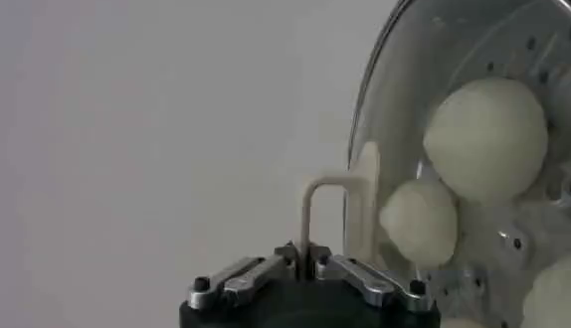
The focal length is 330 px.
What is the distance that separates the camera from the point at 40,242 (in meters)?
0.552

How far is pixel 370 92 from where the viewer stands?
280 mm

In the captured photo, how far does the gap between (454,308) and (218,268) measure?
1.345ft

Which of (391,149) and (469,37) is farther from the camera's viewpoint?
(391,149)

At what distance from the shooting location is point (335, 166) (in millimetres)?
560

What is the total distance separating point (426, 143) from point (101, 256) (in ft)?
1.853

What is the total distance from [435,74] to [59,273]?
0.649m

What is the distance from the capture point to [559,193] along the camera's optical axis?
17.2 cm

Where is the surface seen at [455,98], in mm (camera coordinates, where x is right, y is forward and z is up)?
(107, 206, 41)

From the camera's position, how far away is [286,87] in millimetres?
538

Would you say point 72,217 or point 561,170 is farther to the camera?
point 72,217

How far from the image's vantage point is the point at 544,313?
0.418 feet

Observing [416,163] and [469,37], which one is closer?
[469,37]

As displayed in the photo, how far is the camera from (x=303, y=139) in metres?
0.551

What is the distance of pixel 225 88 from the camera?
534mm

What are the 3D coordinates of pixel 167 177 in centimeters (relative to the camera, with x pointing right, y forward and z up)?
(-19.8, 55.0, -2.2)

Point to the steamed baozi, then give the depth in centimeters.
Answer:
(485,138), 18.4 centimeters

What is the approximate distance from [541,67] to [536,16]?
2.9cm
